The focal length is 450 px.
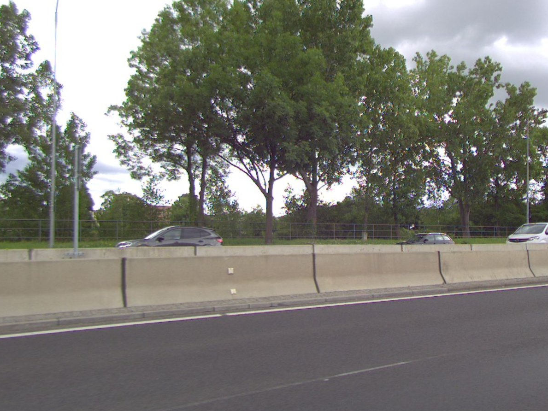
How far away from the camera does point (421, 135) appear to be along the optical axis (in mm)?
41974

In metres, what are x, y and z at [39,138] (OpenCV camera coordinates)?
(-17.00, -4.67, 35.07)

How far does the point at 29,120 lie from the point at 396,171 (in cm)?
2959

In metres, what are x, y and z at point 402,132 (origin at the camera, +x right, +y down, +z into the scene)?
(10.60, -5.79, 36.73)

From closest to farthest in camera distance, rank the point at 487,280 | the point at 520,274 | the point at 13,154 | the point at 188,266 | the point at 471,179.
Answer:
the point at 188,266, the point at 487,280, the point at 520,274, the point at 13,154, the point at 471,179

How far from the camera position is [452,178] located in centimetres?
4586

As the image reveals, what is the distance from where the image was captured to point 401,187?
41642mm

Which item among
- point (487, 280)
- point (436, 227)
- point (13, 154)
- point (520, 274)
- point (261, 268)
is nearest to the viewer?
point (261, 268)

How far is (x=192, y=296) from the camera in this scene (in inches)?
301

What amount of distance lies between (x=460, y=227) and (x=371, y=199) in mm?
13639

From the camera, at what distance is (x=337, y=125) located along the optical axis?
25189 mm

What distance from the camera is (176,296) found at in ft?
24.8

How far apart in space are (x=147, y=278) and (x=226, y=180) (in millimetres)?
32667

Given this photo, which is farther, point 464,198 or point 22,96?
point 464,198

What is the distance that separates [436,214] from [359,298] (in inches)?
1810

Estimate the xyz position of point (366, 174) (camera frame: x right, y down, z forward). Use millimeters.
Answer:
(8259, -2623, 39728)

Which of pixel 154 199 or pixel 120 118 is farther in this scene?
pixel 154 199

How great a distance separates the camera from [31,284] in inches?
268

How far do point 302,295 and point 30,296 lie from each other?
418 cm

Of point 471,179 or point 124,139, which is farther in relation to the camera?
point 471,179

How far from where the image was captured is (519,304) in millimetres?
7755

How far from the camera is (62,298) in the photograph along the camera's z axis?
6.90 meters

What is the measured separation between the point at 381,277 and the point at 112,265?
5.35m
